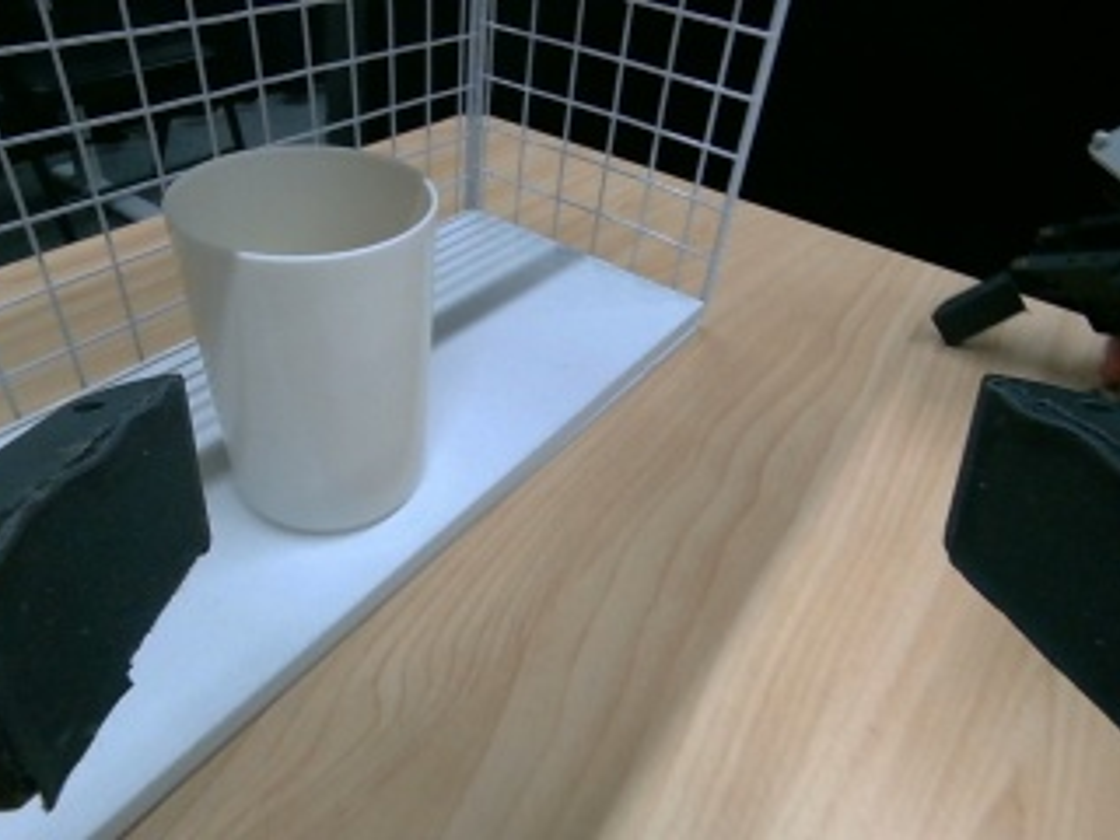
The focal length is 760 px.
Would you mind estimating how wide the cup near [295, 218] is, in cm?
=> Around 6.2 cm.
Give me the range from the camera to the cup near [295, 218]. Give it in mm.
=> Around 241 mm.
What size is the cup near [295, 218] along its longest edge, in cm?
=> Around 11.8 cm.
